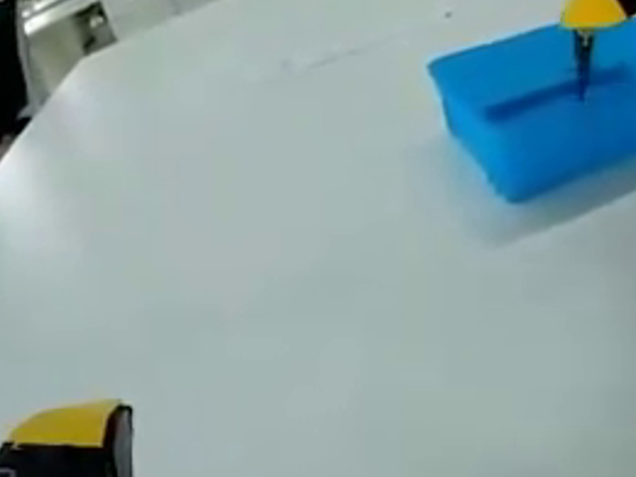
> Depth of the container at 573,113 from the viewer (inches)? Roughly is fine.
~10 in
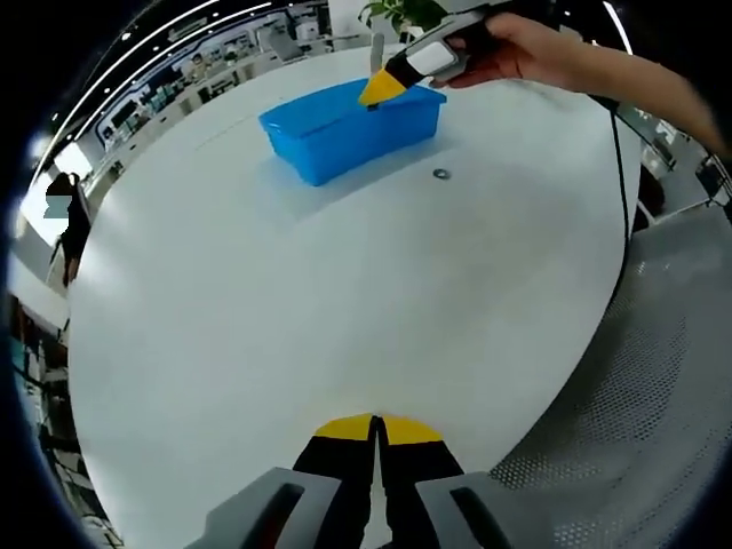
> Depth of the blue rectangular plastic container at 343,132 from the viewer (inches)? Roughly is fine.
~6 in
